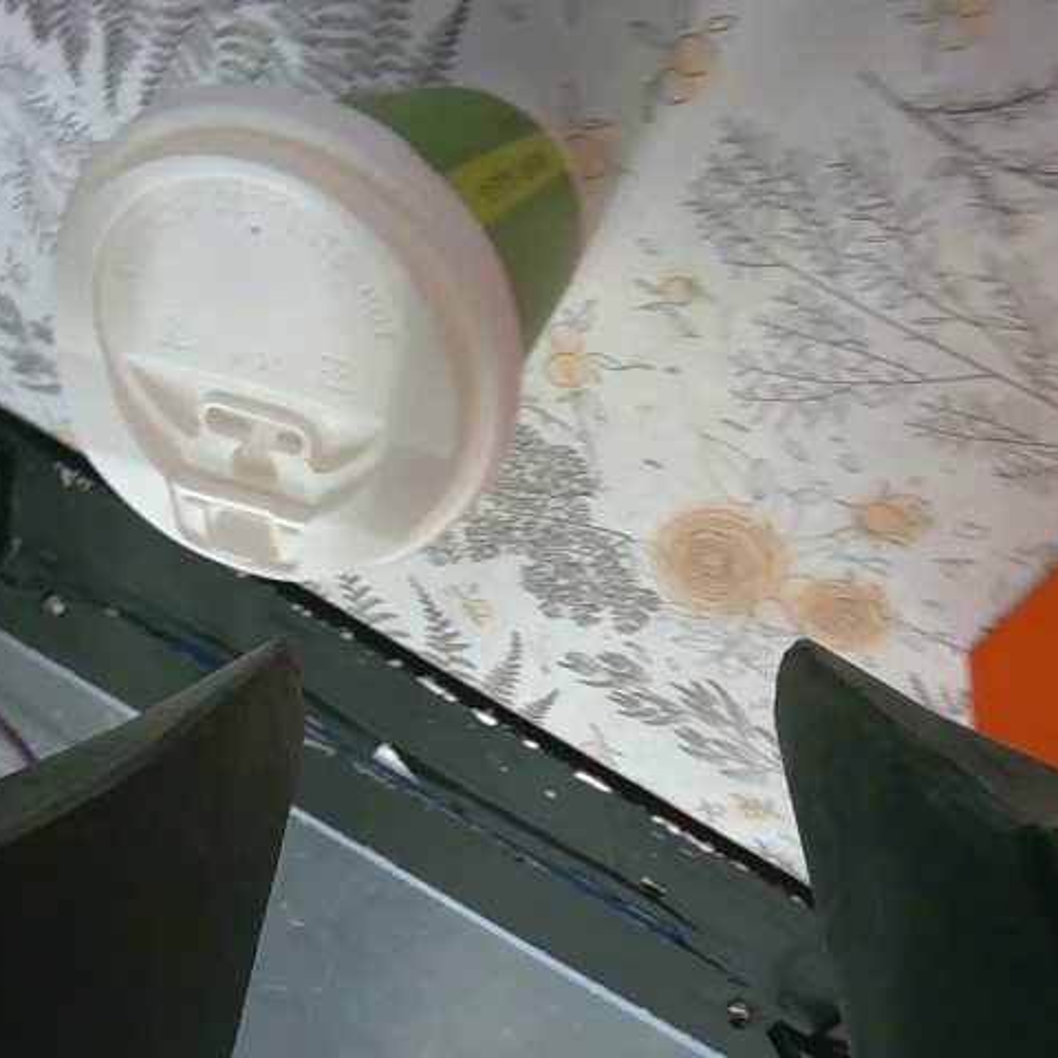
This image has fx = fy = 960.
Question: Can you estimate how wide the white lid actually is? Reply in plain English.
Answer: About 3.3 inches across.

